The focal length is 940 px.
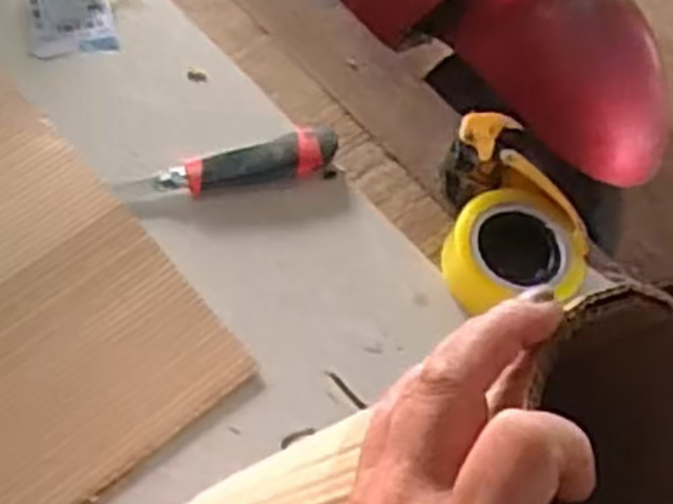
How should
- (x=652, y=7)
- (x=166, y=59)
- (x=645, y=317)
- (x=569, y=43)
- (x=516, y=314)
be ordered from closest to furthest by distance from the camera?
(x=516, y=314) < (x=645, y=317) < (x=166, y=59) < (x=569, y=43) < (x=652, y=7)

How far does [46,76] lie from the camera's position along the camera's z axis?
0.89 meters

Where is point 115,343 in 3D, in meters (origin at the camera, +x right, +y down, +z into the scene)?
(-0.186, 0.077, 0.774)

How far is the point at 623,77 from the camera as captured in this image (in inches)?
48.19

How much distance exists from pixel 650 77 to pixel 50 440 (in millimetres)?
889

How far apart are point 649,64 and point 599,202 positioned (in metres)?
0.19

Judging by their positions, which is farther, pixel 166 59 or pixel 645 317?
pixel 166 59

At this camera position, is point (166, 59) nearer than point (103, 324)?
No

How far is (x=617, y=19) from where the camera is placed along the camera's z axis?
1211 mm

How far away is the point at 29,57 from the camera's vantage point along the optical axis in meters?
0.89

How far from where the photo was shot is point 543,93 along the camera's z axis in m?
1.24

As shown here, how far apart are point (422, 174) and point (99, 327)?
1.109 ft

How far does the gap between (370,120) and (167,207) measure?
22.0 centimetres

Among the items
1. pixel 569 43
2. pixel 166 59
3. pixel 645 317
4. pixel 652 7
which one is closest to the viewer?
pixel 645 317

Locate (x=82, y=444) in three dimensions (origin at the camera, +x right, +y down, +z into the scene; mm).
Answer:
(-202, 153, 728)

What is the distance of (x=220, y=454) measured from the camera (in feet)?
2.44

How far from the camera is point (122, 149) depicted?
85.3 cm

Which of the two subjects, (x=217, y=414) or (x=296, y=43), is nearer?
(x=217, y=414)

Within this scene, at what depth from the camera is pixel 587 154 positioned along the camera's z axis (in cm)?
125.2

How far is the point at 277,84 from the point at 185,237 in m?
0.20

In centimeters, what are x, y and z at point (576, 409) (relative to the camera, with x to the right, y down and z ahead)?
(9.2, 6.0, 36.8)

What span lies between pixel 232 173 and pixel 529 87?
539mm

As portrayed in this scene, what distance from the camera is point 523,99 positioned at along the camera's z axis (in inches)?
49.54
